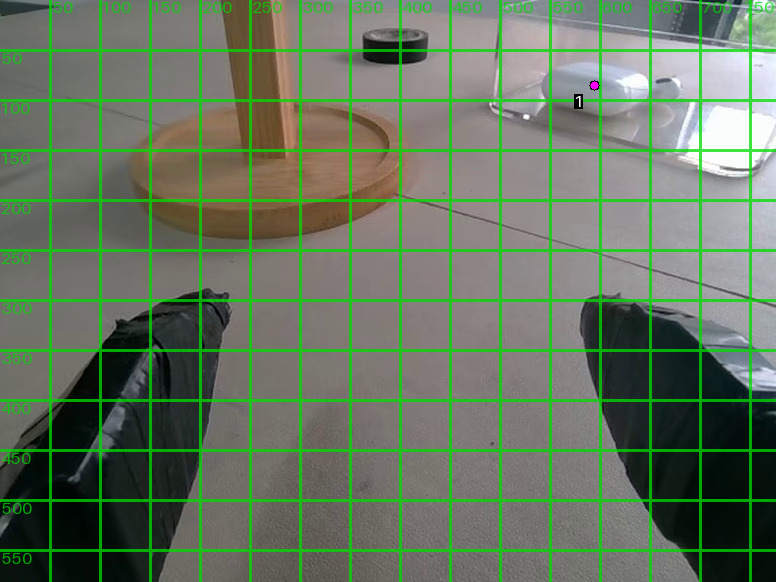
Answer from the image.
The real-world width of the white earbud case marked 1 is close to 3cm.
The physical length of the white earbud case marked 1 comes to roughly 6cm.
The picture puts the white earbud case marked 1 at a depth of 31cm.
